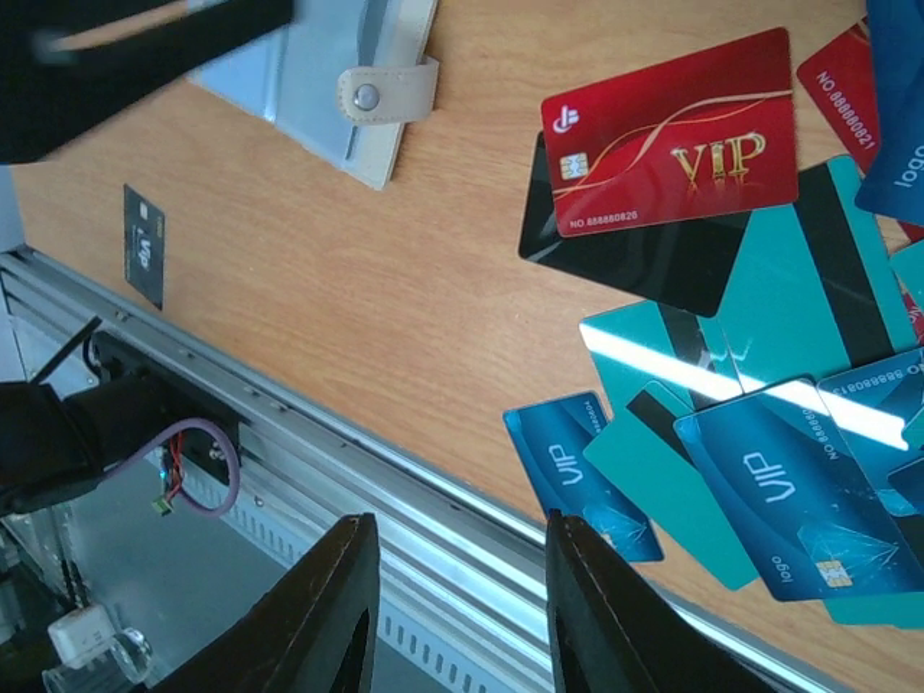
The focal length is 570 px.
Q: Measuring in pixels up from the bottom edge of the photo, is the black card at [674, 263] at a greater height than the red VIP credit card at [685, 137]?
A: No.
Q: Cutting away the image from the bottom up, is the black card at [674, 263] gone before the red VIP credit card at [685, 137]?
A: Yes.
Q: Suppose the right side of the image were blacked out. Would the red VIP credit card at [685, 137] be hidden?
A: Yes.
